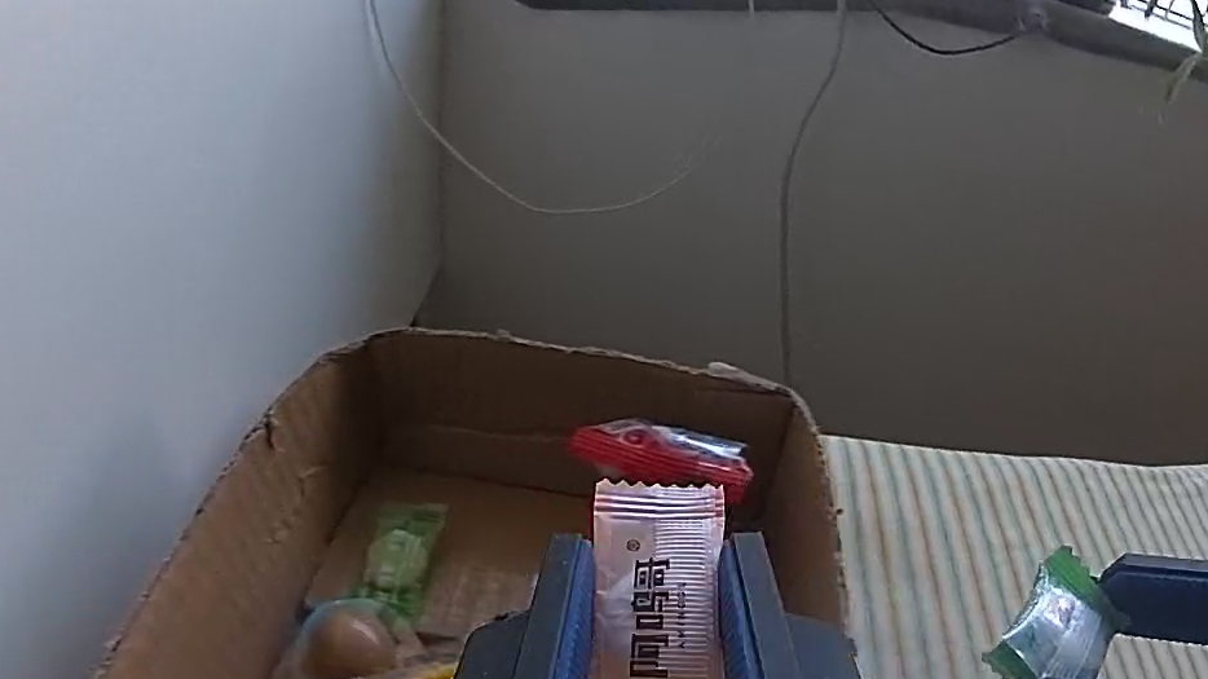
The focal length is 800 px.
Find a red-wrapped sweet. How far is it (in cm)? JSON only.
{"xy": [658, 453], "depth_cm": 23.3}
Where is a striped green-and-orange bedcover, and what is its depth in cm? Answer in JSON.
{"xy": [943, 515], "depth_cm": 30.9}
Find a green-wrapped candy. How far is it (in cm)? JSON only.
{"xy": [400, 556], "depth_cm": 24.6}
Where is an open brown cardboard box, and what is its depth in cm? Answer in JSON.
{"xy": [807, 450], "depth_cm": 24.9}
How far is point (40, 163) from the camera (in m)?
0.174
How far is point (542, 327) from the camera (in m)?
0.708
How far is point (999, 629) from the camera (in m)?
0.262
